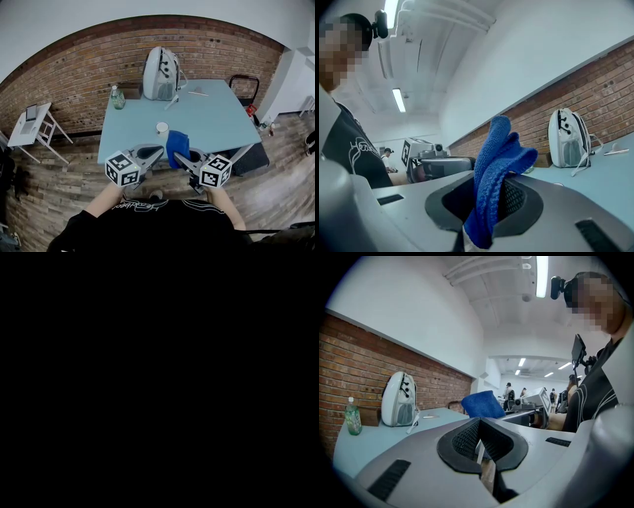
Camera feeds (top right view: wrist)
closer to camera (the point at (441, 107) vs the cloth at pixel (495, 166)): The cloth at pixel (495, 166).
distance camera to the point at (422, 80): 217.5 cm.
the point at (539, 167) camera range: 60.8 cm.
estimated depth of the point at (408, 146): 17.6 cm.
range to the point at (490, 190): 7.4 cm.
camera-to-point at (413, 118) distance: 352.0 cm.
